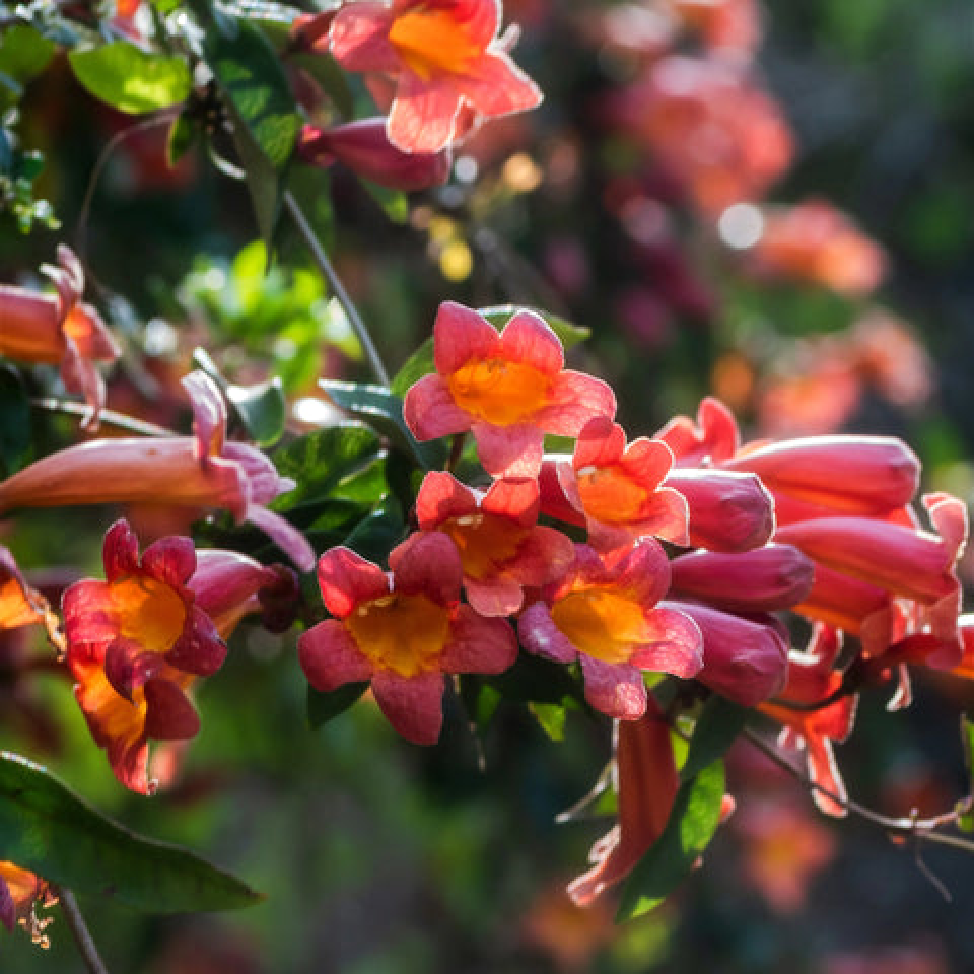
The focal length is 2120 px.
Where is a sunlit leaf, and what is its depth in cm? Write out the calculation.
Location: (676, 843)
Opposite edges: (623, 920), (723, 763)
Size in pixels = √((723 - 623)² + (920 - 763)²) = 186 px
True size ≈ 3.6 cm
Distance from the camera = focal length · true size / size in pixels = 2120 · 3.6 / 186 = 41.0 cm
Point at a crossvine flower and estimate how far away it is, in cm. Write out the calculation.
Location: (402, 632)
Opposite edges: (321, 593), (498, 672)
Size in pixels = √((498 - 321)² + (672 - 593)²) = 194 px
True size ≈ 3.3 cm
Distance from the camera = focal length · true size / size in pixels = 2120 · 3.3 / 194 = 36.1 cm
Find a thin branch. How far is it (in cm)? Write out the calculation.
Location: (335, 287)
Opposite edges: (285, 191), (388, 384)
Size in pixels = √((388 - 285)² + (384 - 191)²) = 219 px
True size ≈ 4.6 cm
Distance from the camera = focal length · true size / size in pixels = 2120 · 4.6 / 219 = 44.5 cm
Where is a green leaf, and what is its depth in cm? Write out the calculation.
Location: (254, 110)
Opposite edges: (232, 19), (270, 250)
Size in pixels = √((270 - 232)² + (250 - 19)²) = 234 px
True size ≈ 4.8 cm
Distance from the camera = focal length · true size / size in pixels = 2120 · 4.8 / 234 = 43.5 cm
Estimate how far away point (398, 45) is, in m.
0.419
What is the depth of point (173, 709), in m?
0.361
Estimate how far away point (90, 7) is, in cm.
46.2
